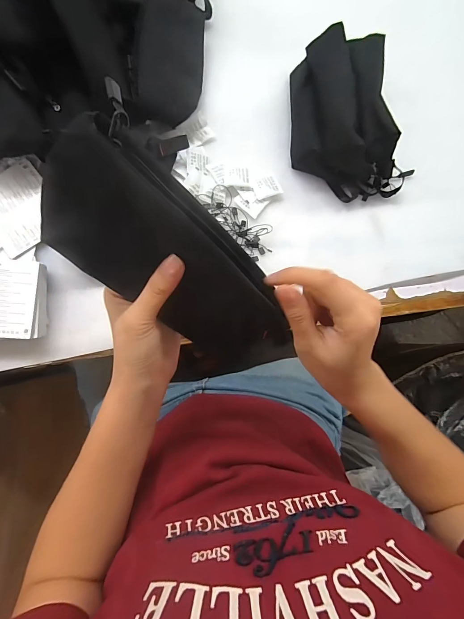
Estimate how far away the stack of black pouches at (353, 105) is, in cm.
43.9
